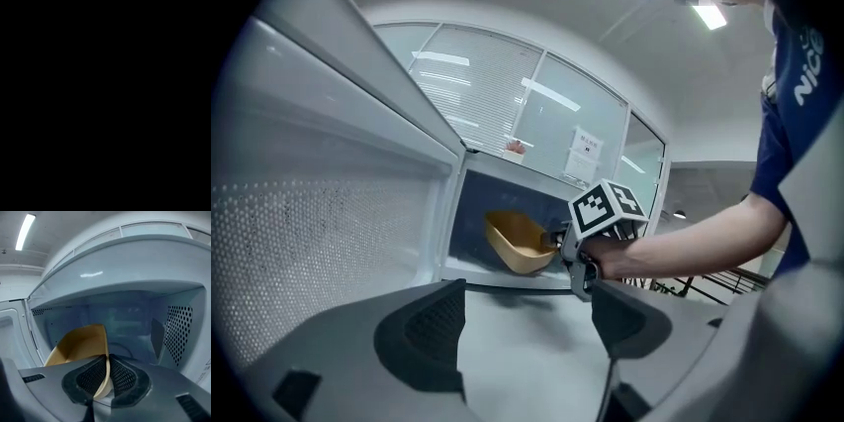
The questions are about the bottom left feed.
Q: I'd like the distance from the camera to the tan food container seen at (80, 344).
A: 17.6 centimetres
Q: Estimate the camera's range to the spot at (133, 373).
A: 5.3 centimetres
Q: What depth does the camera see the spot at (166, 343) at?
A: 8.9 centimetres
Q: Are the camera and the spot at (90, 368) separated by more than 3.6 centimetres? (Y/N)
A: Y
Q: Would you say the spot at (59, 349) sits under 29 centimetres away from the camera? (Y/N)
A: Y
